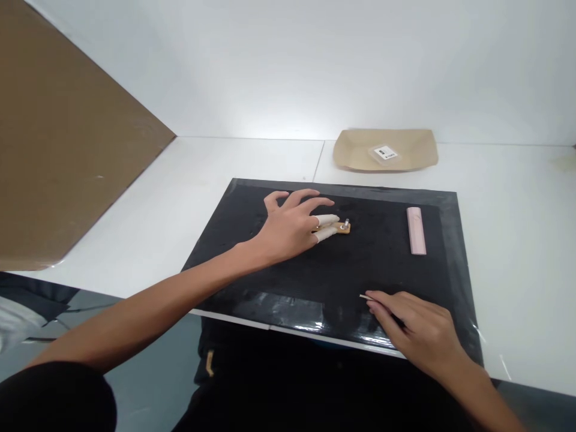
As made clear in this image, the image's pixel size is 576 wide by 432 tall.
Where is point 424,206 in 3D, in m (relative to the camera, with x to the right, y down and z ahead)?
(0.242, -0.021, 0.310)

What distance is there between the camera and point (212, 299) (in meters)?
0.315

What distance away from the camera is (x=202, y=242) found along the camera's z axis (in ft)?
1.215

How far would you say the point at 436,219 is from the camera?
0.963ft

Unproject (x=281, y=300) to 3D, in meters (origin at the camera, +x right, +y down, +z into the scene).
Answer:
(-0.009, 0.168, 0.291)

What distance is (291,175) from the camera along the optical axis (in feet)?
1.335

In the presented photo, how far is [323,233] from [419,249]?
150 mm

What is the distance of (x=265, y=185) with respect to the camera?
40.5cm

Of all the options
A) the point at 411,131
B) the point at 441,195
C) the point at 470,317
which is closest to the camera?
the point at 470,317

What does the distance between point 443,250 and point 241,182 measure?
1.345 ft

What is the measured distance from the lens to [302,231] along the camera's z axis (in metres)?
0.234

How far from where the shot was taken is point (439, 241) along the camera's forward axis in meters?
0.278

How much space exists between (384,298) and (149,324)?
261 millimetres

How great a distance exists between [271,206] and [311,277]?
0.158 m

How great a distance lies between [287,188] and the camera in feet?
1.292

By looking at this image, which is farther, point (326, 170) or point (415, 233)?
point (326, 170)

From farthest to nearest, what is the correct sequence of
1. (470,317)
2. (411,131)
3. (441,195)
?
(411,131) > (441,195) > (470,317)

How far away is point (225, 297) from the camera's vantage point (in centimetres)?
31.2

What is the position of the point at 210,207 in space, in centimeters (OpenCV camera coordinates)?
(-15.8, -2.4, 41.2)

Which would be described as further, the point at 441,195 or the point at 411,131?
the point at 411,131

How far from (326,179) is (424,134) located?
0.222 meters

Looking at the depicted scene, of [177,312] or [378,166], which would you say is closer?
[177,312]

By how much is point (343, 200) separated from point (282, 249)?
18.8 centimetres
